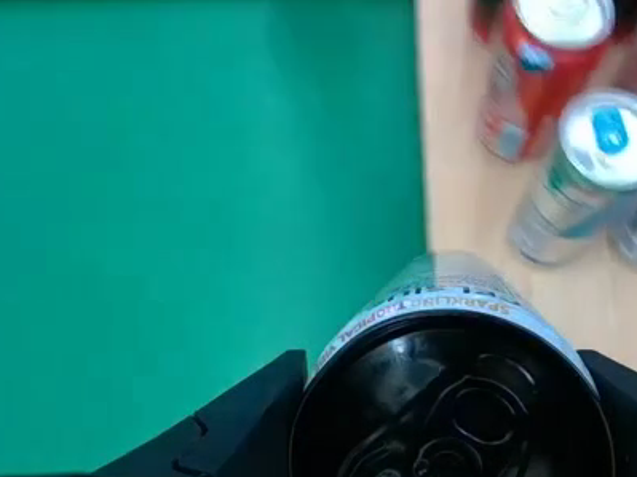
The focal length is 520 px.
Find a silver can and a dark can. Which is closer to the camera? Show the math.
Silver can: pixel (609, 160), depth ≈ 24.5 cm
Dark can: pixel (454, 466), depth ≈ 8.7 cm
Compare the depths: 8.7 < 24.5
Answer: dark can
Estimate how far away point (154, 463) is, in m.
0.062
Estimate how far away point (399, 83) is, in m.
0.467
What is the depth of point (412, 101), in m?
0.463
